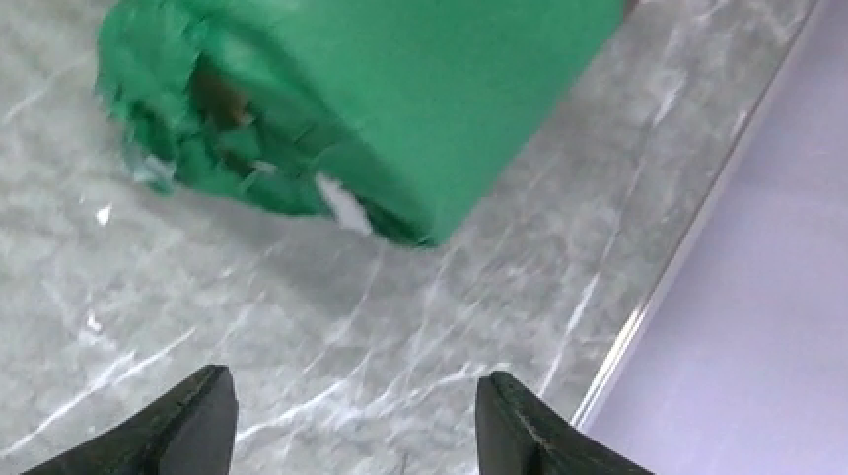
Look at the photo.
<question>Suppose you drive the end effector forward by 20 cm. Would you still come up short of the green-wrapped paper towel roll at (x=377, y=0)? Write 1 for yes and 0 for no.</question>
<answer>0</answer>
<question>Hey, is the hand aimed at the green-wrapped paper towel roll at (x=377, y=0) to within about 1 cm? Write 1 for yes and 0 for no.</question>
<answer>0</answer>
